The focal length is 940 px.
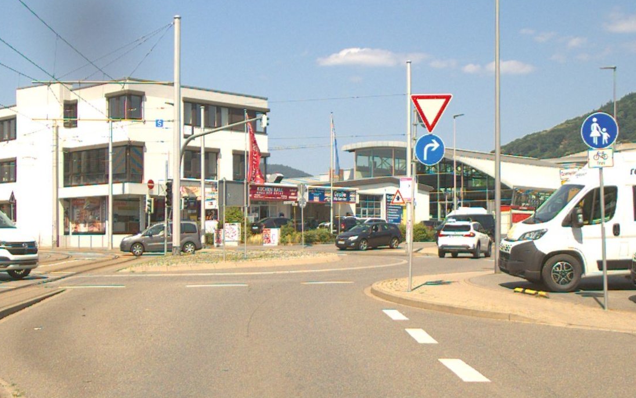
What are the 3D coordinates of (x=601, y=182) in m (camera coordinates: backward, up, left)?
(-18.67, 0.31, -5.52)

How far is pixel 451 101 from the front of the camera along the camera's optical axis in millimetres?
18987

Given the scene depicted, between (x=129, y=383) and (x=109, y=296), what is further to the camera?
(x=109, y=296)

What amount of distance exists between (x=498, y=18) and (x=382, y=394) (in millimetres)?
18133

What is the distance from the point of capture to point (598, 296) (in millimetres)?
18005

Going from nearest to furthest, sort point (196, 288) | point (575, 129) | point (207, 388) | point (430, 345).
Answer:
point (207, 388)
point (430, 345)
point (575, 129)
point (196, 288)

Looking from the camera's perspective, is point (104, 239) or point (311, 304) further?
point (104, 239)

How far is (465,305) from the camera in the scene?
53.0ft

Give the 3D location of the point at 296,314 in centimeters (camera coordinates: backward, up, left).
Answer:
(-1578, -185, 36)

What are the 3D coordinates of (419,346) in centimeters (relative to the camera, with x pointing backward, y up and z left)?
(-1173, -175, -126)

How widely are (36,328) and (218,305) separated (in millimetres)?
4329

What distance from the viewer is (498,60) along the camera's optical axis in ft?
81.7

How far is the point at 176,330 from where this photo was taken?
44.3 ft

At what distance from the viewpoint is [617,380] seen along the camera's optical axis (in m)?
9.37

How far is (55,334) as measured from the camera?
13.0 m

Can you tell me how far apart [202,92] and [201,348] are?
61.1 meters

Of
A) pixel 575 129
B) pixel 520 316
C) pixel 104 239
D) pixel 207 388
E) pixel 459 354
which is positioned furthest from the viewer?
pixel 104 239

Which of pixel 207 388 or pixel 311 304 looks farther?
pixel 311 304

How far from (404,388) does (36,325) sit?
7.34m

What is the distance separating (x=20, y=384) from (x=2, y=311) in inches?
266

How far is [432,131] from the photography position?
1903 cm

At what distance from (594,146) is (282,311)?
5946 millimetres

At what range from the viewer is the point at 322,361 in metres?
10.5
